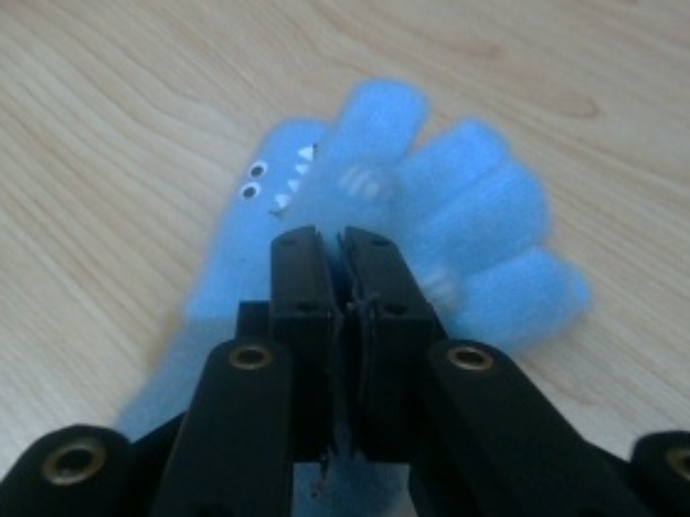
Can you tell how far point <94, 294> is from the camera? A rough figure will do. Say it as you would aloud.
fifteen centimetres

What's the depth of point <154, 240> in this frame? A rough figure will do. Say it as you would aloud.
sixteen centimetres

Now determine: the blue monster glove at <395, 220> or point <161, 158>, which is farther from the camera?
point <161, 158>

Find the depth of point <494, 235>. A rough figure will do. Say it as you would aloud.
fifteen centimetres

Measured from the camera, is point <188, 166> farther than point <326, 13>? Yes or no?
no

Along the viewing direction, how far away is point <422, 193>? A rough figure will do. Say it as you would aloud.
sixteen centimetres

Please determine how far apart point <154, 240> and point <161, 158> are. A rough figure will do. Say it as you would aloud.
three centimetres

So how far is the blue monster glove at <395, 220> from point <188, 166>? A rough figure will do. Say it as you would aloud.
eight centimetres

